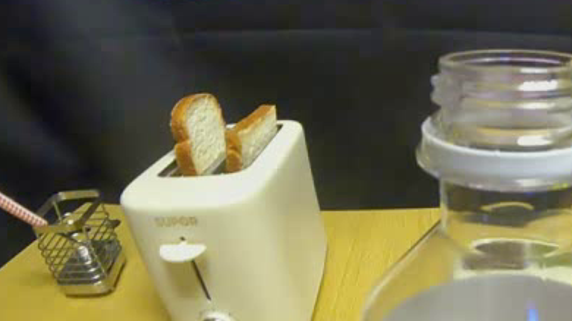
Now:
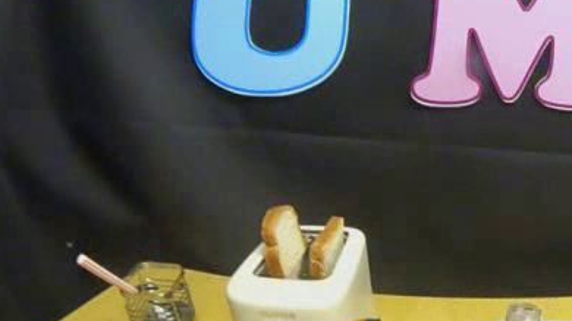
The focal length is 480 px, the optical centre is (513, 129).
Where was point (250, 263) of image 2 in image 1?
[158, 166]
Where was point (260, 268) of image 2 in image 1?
[169, 171]
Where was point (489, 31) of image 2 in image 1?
out of view
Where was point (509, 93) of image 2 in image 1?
out of view
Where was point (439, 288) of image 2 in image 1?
[404, 197]
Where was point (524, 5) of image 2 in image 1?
out of view
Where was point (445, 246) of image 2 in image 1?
[408, 151]
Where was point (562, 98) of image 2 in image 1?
out of view
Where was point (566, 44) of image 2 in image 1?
out of view
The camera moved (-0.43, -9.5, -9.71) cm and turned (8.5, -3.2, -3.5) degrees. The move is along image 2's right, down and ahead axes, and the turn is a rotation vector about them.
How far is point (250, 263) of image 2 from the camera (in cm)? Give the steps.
Same point in image 1: (158, 166)
Lens distortion: too large to triangulate
Estimated depth ≈ 42.6 cm
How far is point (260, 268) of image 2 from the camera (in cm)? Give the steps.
Same point in image 1: (169, 171)
Lens distortion: too large to triangulate
Estimated depth ≈ 42.7 cm
